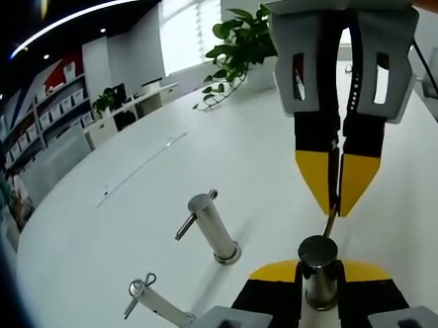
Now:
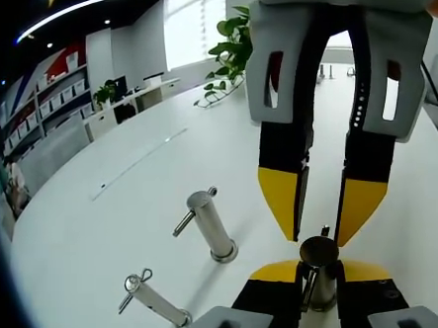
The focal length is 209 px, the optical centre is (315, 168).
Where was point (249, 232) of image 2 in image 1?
[252, 233]
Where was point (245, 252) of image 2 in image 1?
[248, 253]
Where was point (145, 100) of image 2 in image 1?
[145, 106]
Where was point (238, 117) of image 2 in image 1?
[238, 118]
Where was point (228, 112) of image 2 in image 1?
[228, 114]
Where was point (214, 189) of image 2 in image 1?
[214, 191]
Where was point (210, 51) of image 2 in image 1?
[207, 55]
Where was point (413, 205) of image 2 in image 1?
[415, 199]
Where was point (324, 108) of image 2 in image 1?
hidden
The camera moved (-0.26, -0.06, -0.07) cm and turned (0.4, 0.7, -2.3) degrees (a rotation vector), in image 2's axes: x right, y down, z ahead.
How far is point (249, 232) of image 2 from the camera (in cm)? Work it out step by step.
In image 1: (252, 233)
Lens distortion: too large to triangulate
Depth ≈ 18.4 cm
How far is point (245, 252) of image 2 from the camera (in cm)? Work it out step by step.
In image 1: (248, 253)
Lens distortion: too large to triangulate
Depth ≈ 16.5 cm
